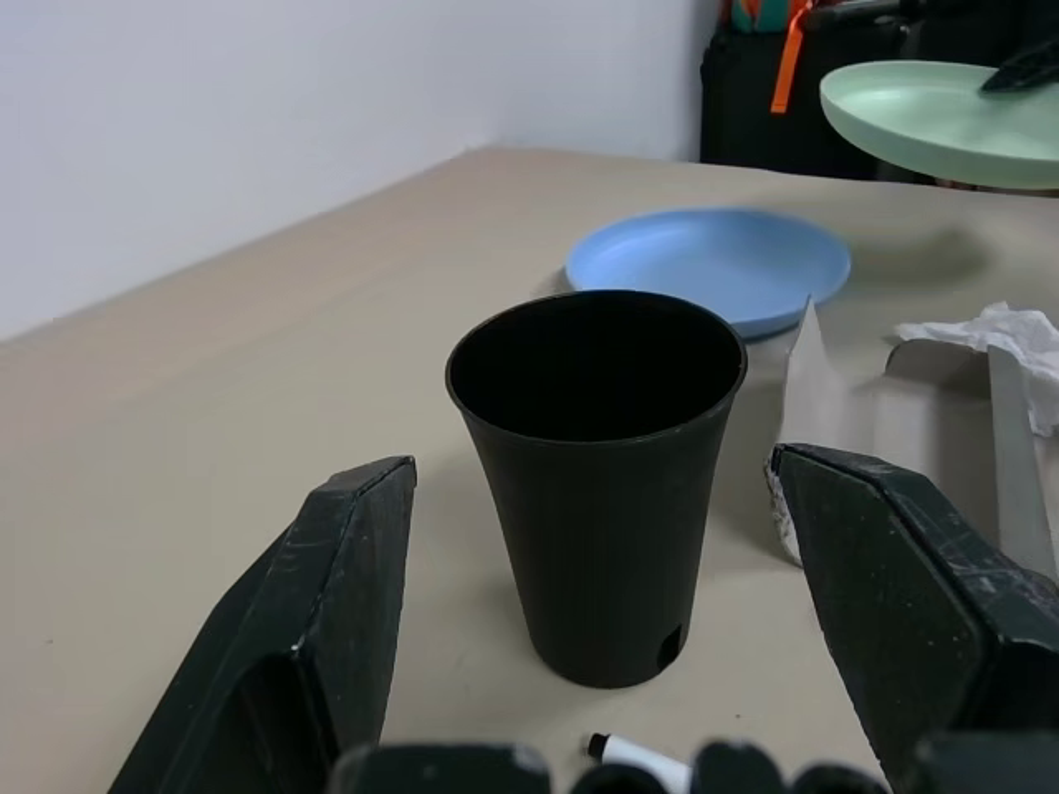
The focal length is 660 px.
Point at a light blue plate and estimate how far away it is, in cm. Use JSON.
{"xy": [752, 265], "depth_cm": 46.9}
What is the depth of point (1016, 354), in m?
0.33
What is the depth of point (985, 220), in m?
0.49
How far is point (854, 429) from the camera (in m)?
0.30
